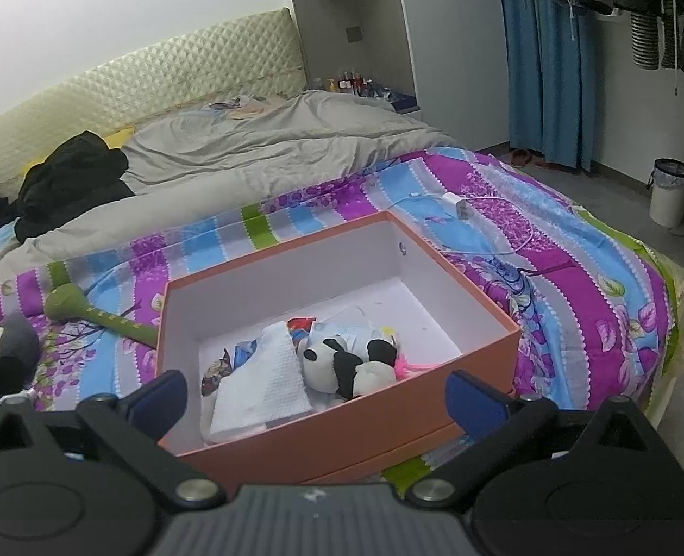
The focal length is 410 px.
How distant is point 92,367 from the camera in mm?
574

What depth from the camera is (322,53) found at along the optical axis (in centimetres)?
204.7

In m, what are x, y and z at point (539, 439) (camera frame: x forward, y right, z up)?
(0.082, 0.047, -0.038)

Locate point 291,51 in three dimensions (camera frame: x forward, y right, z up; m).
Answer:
(1.940, -0.258, 1.235)

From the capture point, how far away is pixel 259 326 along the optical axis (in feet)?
1.959

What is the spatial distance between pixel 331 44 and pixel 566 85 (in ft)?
4.438

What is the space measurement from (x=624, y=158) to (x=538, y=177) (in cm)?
56.0

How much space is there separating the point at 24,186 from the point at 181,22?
4.001 feet

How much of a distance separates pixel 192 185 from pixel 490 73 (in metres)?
1.964

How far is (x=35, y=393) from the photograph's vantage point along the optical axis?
0.525 m

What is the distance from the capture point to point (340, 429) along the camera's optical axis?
12.29 inches

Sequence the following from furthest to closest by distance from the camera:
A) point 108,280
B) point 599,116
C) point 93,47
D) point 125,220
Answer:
point 599,116 > point 93,47 > point 125,220 > point 108,280

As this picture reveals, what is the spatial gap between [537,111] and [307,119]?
1648 mm

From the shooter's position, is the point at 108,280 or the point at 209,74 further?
the point at 209,74

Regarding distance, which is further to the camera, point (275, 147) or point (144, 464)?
point (275, 147)

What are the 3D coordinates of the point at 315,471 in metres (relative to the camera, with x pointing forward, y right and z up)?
(0.329, -0.022, -0.171)

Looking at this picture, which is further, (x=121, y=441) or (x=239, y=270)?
(x=239, y=270)

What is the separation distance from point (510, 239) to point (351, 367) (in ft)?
1.279

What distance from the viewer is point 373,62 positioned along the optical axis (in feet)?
6.970

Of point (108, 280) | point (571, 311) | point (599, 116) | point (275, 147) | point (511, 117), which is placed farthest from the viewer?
point (511, 117)

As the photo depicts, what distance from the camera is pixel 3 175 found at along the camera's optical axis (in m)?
1.557

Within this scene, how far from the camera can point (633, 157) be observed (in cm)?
173.5

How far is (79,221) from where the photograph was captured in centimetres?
93.1
